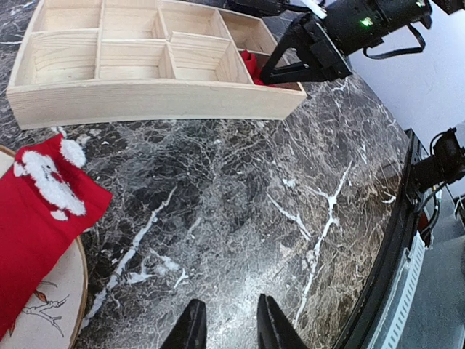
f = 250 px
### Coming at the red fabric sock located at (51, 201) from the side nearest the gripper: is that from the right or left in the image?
right

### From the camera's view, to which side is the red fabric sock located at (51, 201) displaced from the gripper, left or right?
left

